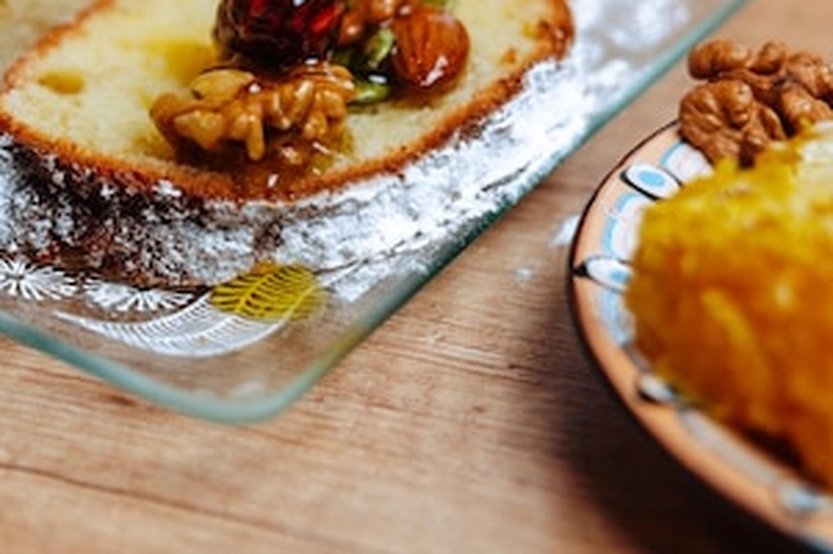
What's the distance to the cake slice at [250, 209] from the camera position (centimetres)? The camera is 46.7 centimetres from the cake slice at [250, 209].
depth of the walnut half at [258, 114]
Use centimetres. It's about 46.5 centimetres away.
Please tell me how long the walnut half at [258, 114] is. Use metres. Around 0.033 metres, longest side.
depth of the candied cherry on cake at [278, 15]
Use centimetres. 47.5 centimetres.
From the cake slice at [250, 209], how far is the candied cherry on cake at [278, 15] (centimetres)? Around 3.3 centimetres, point to point.
